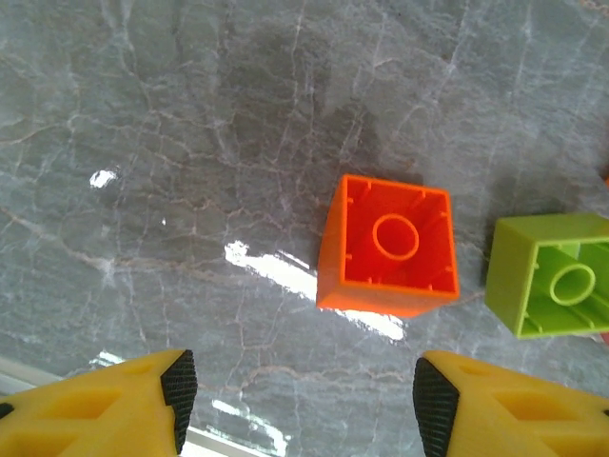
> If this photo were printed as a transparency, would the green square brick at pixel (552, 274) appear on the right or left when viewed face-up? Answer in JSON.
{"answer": "right"}
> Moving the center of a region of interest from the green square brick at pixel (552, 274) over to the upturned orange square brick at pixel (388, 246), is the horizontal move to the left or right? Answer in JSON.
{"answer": "left"}
